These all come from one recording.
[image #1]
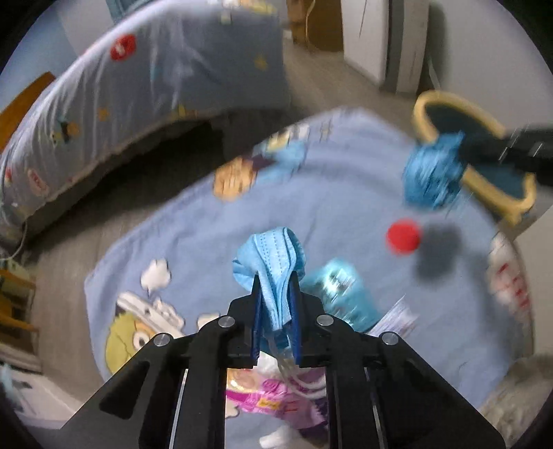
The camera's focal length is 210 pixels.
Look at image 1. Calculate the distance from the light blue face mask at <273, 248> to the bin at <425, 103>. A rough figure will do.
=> 14 in.
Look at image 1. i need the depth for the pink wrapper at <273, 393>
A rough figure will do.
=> 5 in.
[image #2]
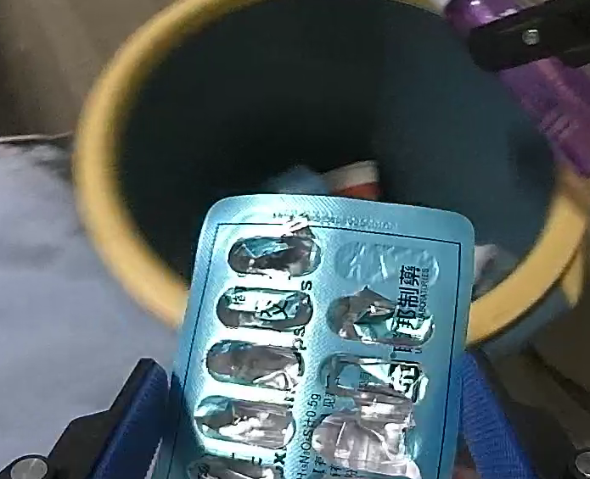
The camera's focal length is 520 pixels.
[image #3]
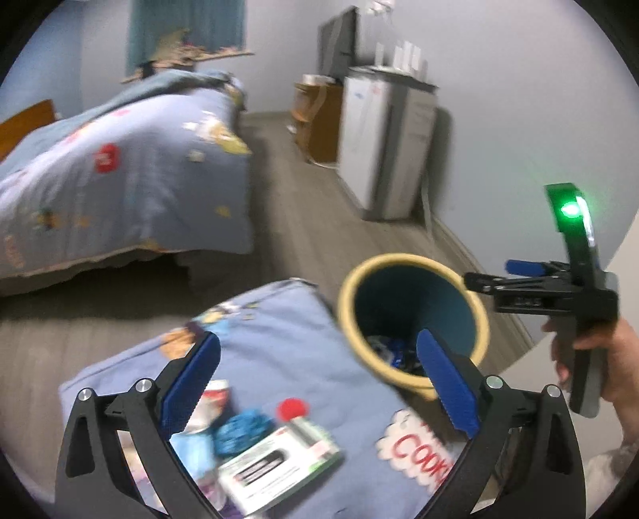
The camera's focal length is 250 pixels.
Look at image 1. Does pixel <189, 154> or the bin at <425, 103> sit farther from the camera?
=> Pixel <189, 154>.
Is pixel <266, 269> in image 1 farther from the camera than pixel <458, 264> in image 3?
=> No.
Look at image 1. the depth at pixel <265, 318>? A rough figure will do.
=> 4 in.
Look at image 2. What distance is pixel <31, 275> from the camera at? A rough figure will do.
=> 9 in.
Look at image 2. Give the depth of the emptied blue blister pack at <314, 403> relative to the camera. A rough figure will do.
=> 4 in.
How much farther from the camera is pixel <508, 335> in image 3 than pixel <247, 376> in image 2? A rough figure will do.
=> 19 in.
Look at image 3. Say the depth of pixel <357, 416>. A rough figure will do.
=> 11 in.
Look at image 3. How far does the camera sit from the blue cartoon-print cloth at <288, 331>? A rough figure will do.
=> 14 in.
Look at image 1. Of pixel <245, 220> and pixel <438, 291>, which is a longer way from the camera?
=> Pixel <245, 220>.
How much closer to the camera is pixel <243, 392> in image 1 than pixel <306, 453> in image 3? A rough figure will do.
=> 3 in.
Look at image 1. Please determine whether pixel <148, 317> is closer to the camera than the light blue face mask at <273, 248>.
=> No.
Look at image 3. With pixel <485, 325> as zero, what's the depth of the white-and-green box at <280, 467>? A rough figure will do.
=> -6 in.
